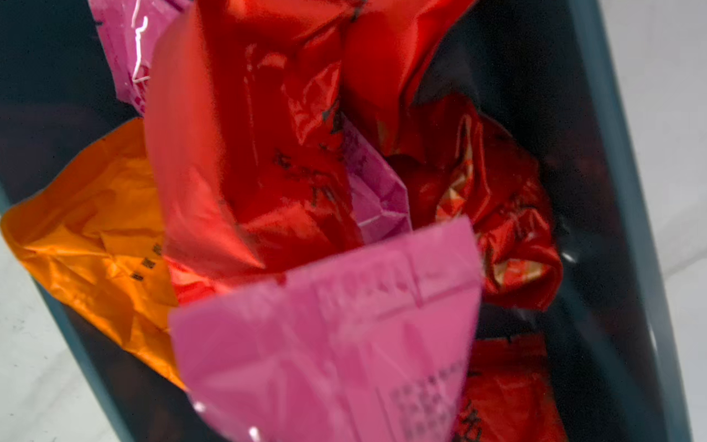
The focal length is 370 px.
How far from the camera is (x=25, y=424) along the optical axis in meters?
0.224

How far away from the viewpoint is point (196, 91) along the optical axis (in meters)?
0.074

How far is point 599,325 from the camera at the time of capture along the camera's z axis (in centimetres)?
10.3

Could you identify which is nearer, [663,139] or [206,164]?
[206,164]

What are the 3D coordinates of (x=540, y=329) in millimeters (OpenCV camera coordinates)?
(76, 41, 142)

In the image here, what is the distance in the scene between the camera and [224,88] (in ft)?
0.259

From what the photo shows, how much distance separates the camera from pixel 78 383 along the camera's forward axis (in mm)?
210

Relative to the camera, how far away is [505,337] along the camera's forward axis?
14.4 cm

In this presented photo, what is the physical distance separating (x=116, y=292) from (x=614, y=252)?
0.461 ft

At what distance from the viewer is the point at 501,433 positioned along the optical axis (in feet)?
0.347

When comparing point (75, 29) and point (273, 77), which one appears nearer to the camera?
point (273, 77)

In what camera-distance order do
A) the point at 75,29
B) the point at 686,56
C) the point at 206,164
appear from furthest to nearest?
the point at 75,29 → the point at 686,56 → the point at 206,164

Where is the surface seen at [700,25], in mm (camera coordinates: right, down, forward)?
(119, -62, 121)

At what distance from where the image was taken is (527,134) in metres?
0.119

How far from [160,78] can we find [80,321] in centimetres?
8.3

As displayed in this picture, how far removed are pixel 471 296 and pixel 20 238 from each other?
0.388 ft

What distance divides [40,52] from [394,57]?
118 mm

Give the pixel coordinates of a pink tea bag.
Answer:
(337,354)
